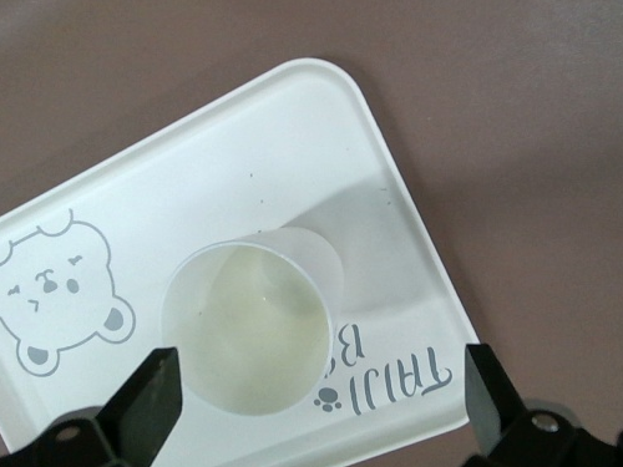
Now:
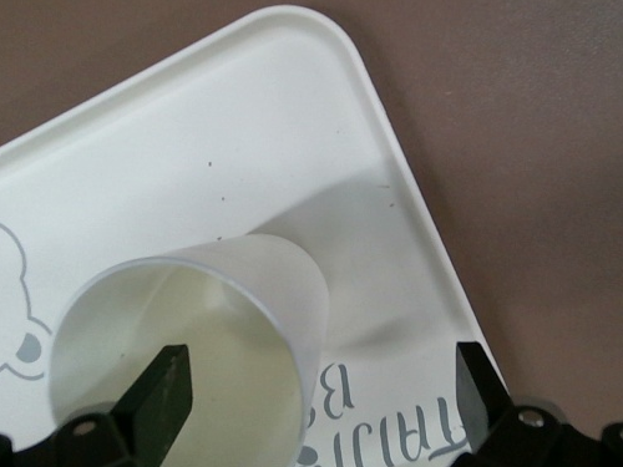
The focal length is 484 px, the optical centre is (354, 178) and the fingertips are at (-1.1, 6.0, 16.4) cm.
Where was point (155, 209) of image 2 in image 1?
[210, 210]
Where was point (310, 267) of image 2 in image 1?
[329, 251]
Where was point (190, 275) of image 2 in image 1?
[241, 259]
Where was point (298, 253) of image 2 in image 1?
[319, 241]
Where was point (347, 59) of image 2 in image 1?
[352, 95]
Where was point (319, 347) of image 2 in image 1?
[337, 312]
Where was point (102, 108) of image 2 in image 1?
[170, 136]
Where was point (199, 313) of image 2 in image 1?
[247, 287]
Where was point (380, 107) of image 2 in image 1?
[378, 131]
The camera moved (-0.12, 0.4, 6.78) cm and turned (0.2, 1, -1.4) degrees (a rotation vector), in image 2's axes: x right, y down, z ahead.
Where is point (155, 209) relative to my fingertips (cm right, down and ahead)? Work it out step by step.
Same point in image 1: (210, 210)
Lens distortion: small
Without the rotation = (210, 210) rotated by (-0.2, -1, 1.4) degrees = (200, 208)
Parallax in x = 200 - 155 = 45 px
Pixels from centre = 200 - 354 = -154 px
Depth = (focal length * move right - pixels from centre * move ahead) / parallax = (484 * (-0.12) - (-154) * 6.78) / 45 = (-58.08 - (-1044.12)) / 45 = 986.04 / 45 = 21.9 cm
Right of the camera = (x - centre x) * depth / focal length = (155 - 354) * 21.9 / 484 = -9.0 cm
Down from the camera = (y - centre y) * depth / focal length = (209 - 178) * 21.9 / 484 = 1.4 cm
From the fingertips = (right, down, depth) - fingertips = (-9.0, 1.4, 21.9) - (-1.1, 6.0, 16.4) = (-7.9, -4.6, 5.5) cm
Between the fingers? no
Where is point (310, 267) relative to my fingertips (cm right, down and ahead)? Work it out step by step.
Same point in image 1: (329, 251)
Lens distortion: small
Without the rotation = (329, 251) rotated by (-0.2, -1, 1.4) degrees = (319, 252)
Parallax in y = 252 - 267 = -15 px
Pixels from centre = 252 - 178 = 74 px
Depth = (focal length * move down - pixels from centre * move ahead) / parallax = (484 * 0.4 - 74 * 6.78) / (-15) = (193.6 - 501.72) / (-15) = -308.12 / (-15) = 20.5 cm
Right of the camera = (x - centre x) * depth / focal length = (310 - 354) * 20.5 / 484 = -1.9 cm
Down from the camera = (y - centre y) * depth / focal length = (267 - 178) * 20.5 / 484 = 3.8 cm
From the fingertips = (right, down, depth) - fingertips = (-1.9, 3.8, 20.5) - (-1.1, 6.0, 16.4) = (-0.8, -2.2, 4.1) cm
Between the fingers? no
